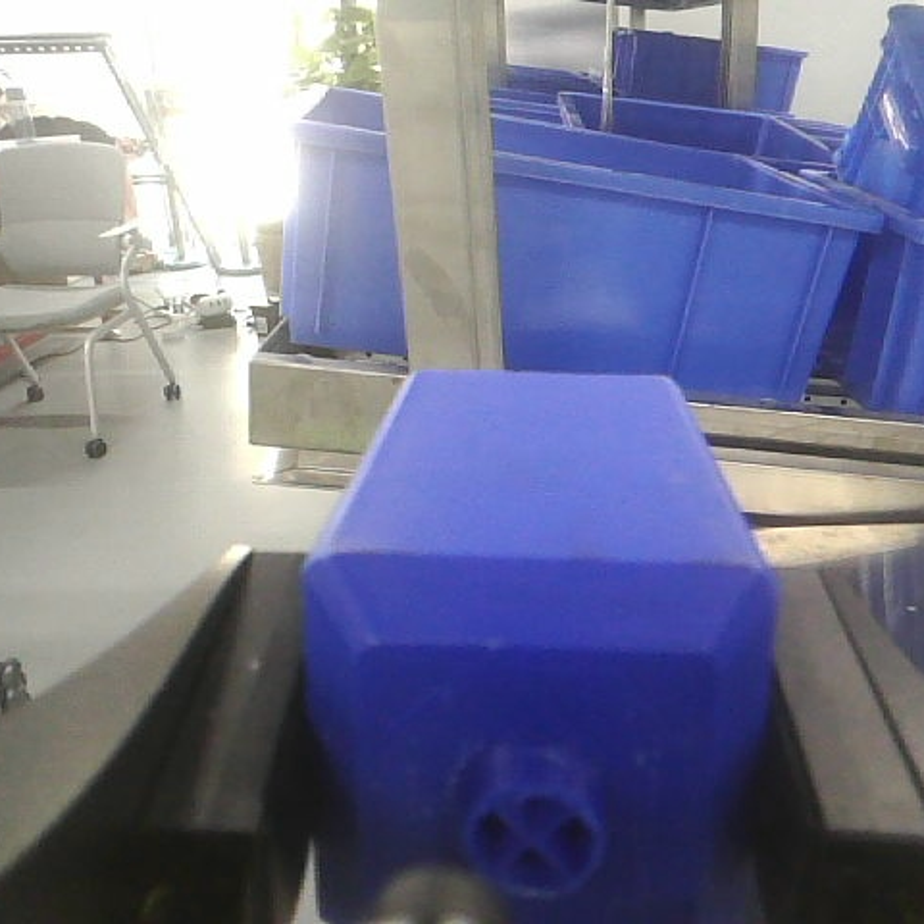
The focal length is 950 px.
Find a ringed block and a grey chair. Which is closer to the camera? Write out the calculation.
Ringed block: pixel (539, 499), depth: about 9.1 cm
Grey chair: pixel (49, 253), depth: about 253.0 cm
Comparison: 9.1 < 253.0
Closer to the camera: ringed block
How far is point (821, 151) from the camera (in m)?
1.01
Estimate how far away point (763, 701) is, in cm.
8.5
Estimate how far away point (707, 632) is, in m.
0.08
